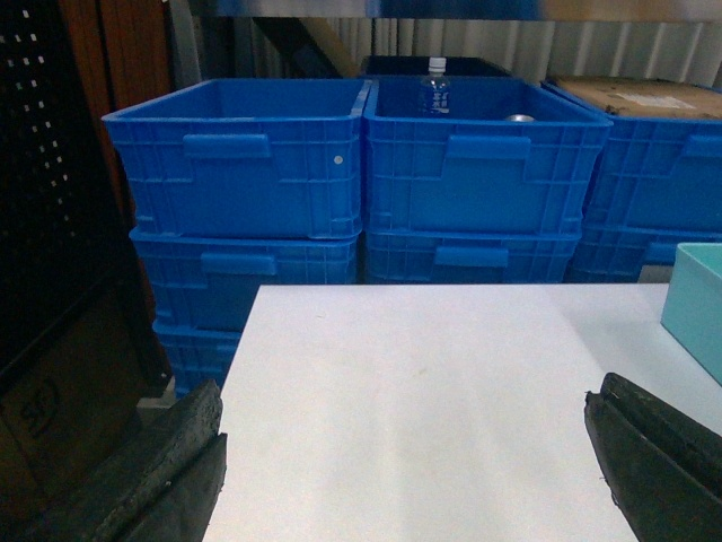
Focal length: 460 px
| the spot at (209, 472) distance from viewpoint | 0.095 m |
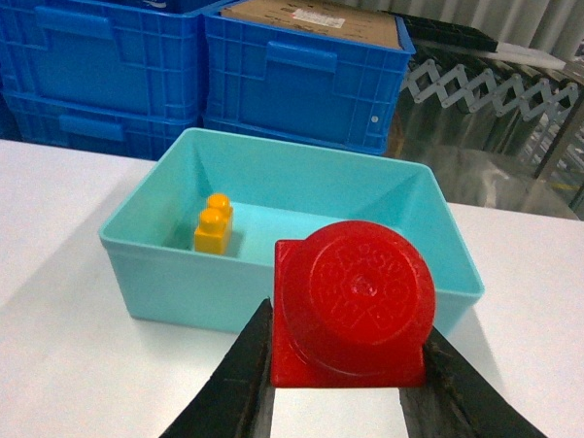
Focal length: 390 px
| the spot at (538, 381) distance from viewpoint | 0.364 m |
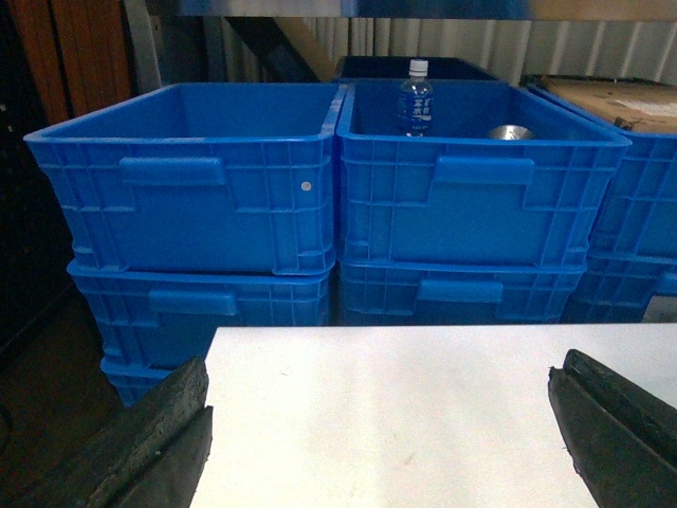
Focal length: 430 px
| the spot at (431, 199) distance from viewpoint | 0.483 m |
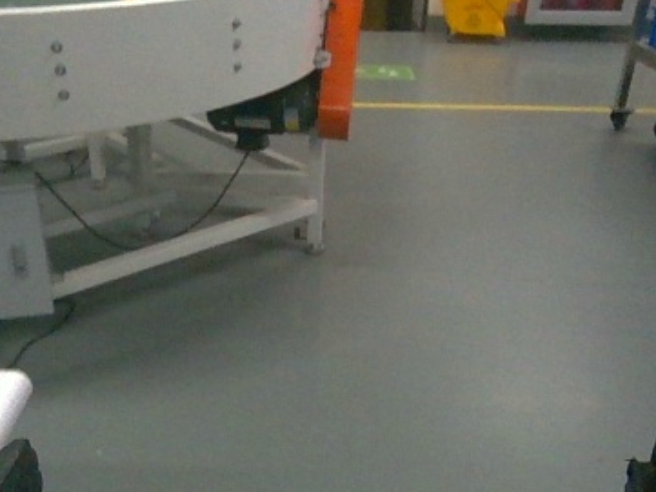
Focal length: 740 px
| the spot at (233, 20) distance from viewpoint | 1.509 m |
